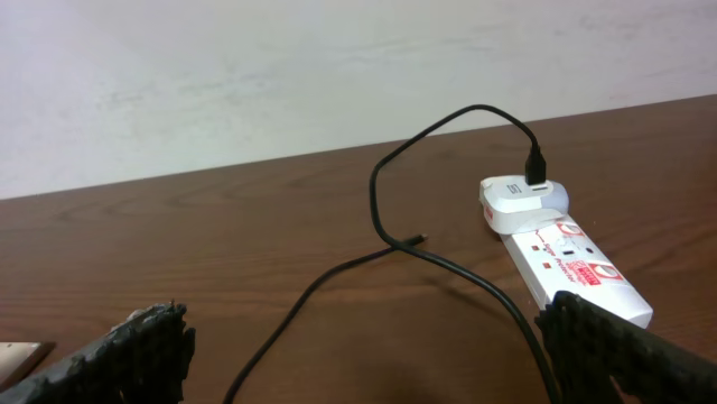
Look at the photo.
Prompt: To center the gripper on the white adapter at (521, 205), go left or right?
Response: right

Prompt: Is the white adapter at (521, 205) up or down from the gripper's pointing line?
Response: down

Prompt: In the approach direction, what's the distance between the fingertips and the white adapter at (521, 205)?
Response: ~21.4 centimeters

